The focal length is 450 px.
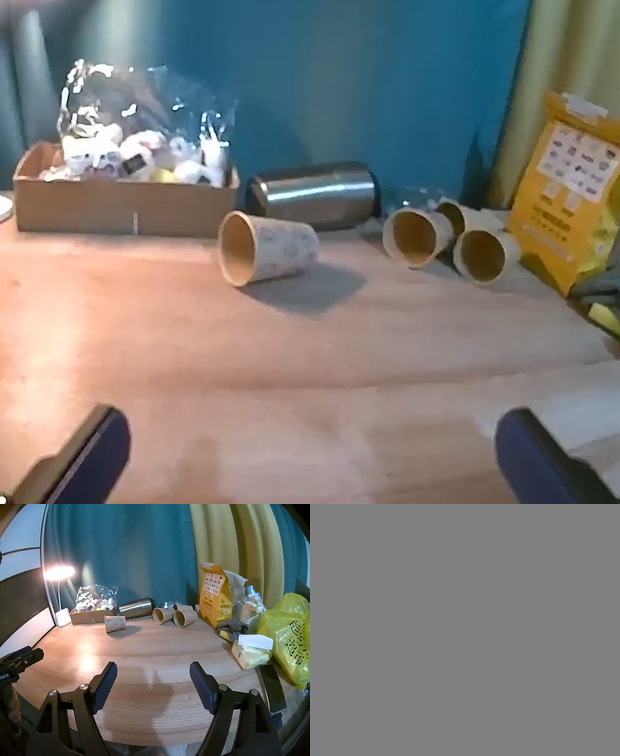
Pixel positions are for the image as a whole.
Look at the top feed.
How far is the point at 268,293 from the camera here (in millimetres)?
432

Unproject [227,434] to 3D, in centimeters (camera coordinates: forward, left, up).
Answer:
(27.1, 5.5, -11.9)

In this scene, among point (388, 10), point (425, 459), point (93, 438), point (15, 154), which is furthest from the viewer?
point (388, 10)

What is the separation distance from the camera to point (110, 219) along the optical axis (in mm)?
460

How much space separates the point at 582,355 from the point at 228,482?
0.414 m

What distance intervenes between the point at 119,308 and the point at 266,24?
382 mm

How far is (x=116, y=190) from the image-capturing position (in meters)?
0.444

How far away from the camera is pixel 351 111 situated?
0.599m

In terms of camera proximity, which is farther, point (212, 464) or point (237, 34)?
point (237, 34)

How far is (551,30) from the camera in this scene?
584mm

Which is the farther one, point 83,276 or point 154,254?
point 154,254

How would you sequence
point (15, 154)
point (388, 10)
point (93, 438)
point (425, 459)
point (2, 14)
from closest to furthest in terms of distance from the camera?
point (93, 438)
point (425, 459)
point (2, 14)
point (15, 154)
point (388, 10)

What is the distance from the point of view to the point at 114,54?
0.469 meters

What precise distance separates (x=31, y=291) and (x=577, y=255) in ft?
2.112

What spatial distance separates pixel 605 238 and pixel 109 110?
2.203 feet

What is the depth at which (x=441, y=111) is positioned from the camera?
0.632 metres

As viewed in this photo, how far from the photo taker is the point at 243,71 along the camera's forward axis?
53.4 cm

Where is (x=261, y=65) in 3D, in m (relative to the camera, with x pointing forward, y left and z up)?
(0.537, 0.061, 0.239)

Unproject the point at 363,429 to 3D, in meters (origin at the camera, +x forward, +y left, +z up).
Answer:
(0.299, -0.038, -0.125)

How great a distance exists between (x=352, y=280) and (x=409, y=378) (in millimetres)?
156

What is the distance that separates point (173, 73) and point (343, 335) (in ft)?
1.209

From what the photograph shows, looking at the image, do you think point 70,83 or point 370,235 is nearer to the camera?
point 70,83

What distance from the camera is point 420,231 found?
55.2 cm
